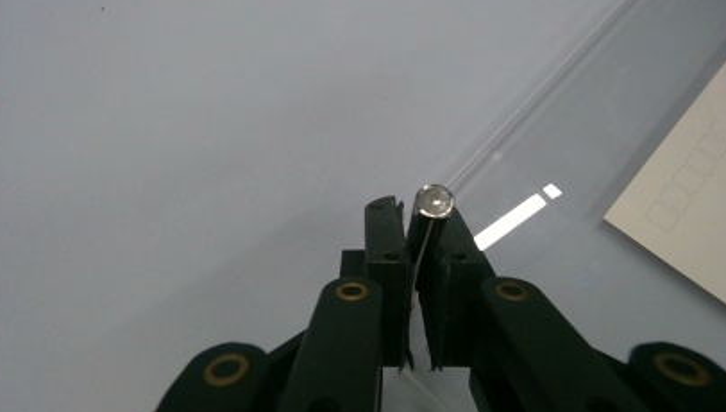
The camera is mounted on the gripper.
measured depth of point <510, 221> ... 13.7cm
the small metal pin at <435, 201> observed depth ... 8.3cm
greater camera distance (point <580, 47>, the paper at <692, 199>) ... point <580, 47>
point-to-point distance point <580, 47>–the paper at <692, 199> ... 8.4cm
depth of point <220, 210> ... 14.1cm
farther from camera (point <542, 42> vs point <371, 187>) ... point <542, 42>
point <465, 398> depth value ... 9.3cm
point <261, 230> z distance from camera ... 13.7cm
